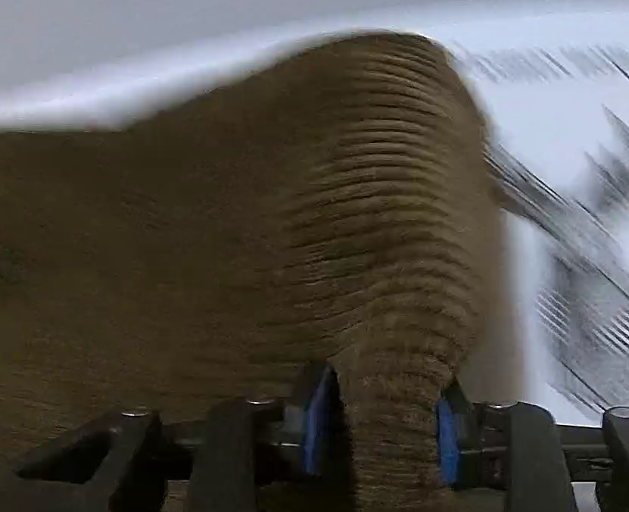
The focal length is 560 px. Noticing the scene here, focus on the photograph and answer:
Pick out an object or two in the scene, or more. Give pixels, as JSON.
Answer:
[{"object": "pants", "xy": [160, 227]}]

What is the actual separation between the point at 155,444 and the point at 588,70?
1.125 feet

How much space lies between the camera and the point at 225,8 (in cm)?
47.5

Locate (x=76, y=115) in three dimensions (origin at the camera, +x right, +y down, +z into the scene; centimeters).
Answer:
(-20.7, -11.8, 44.9)

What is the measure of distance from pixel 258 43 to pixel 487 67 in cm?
18.3

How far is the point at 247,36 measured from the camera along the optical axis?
0.438 m

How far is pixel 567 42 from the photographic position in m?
0.341

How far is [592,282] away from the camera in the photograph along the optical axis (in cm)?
24.4

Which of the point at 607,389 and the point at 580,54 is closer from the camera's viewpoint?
the point at 607,389

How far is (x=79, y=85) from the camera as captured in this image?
47.6cm

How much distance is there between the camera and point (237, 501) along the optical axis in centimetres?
6.8

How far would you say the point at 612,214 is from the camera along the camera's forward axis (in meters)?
0.260

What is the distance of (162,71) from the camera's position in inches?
17.57

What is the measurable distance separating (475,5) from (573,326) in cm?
26.7

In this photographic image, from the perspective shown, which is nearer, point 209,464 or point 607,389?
point 209,464

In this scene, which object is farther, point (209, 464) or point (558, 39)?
point (558, 39)

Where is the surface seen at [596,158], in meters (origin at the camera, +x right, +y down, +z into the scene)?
(0.154, -0.054, 0.283)

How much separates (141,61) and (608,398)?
441 millimetres
